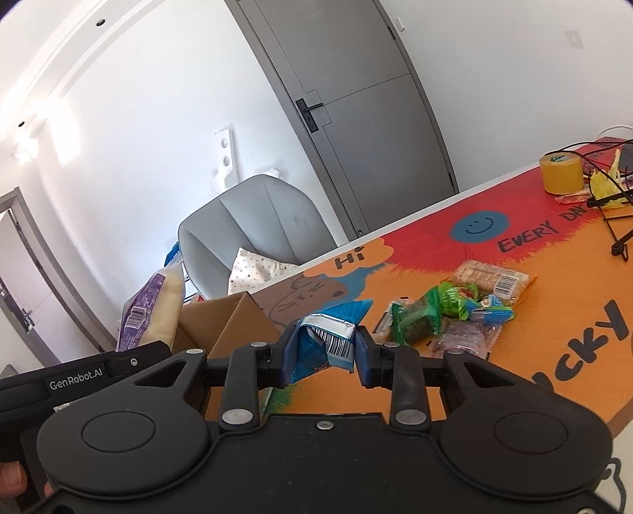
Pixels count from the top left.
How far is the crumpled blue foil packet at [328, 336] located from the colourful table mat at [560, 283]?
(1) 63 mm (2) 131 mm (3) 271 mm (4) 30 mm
3

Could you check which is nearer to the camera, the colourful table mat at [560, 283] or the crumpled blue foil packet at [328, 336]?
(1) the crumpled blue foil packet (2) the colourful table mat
1

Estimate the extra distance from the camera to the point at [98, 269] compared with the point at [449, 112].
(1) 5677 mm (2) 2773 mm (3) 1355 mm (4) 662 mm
4

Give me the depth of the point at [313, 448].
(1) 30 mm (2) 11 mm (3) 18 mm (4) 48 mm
4

